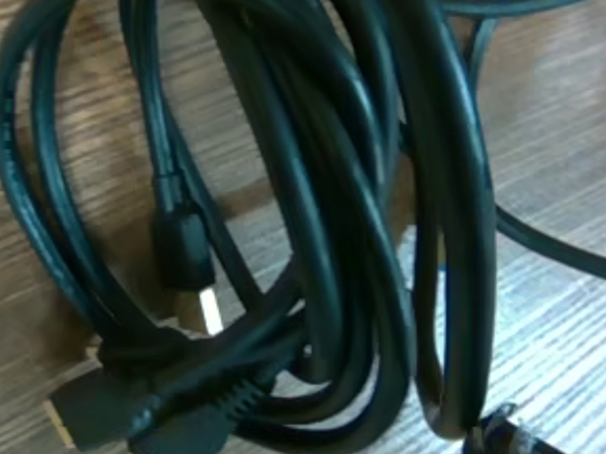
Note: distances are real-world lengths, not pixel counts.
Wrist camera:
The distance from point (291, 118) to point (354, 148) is 1.1 centimetres.
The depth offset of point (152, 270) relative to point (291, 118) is 5.9 centimetres.
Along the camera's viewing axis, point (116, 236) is 16.3 centimetres out.
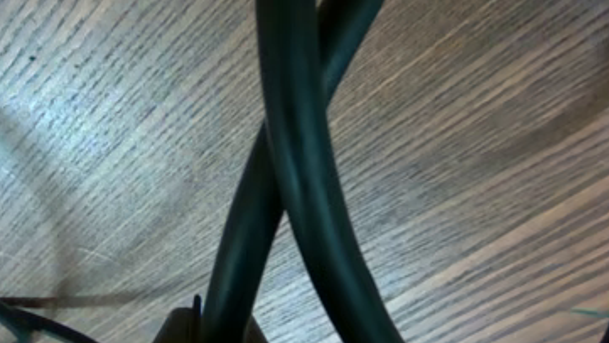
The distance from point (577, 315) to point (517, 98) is 7.2 centimetres.
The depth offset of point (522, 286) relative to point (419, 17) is 3.9 centimetres.
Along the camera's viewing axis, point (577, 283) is 16.7 centimetres out.
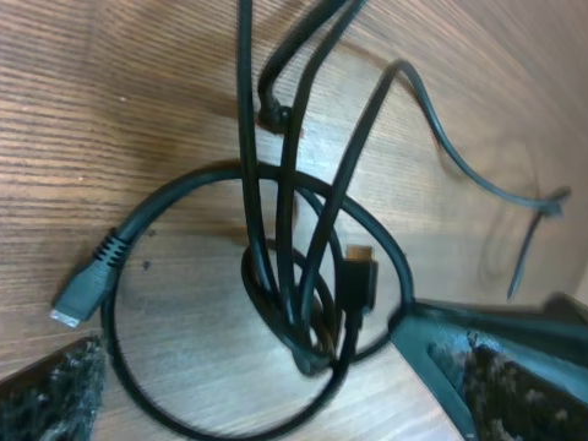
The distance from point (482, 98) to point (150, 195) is 26.5 centimetres.
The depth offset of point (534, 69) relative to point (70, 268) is 19.8 centimetres.
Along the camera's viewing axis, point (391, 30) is 22.1 centimetres out.
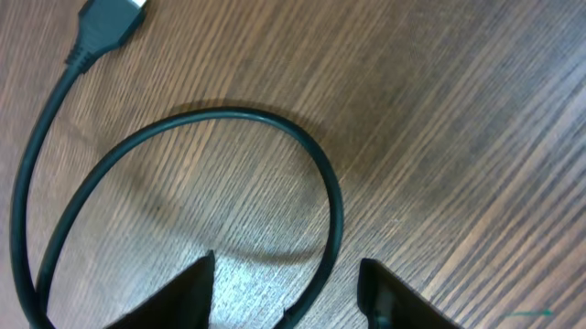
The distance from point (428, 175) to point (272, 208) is 7.0 centimetres.
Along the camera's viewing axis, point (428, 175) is 12.1 centimetres out.
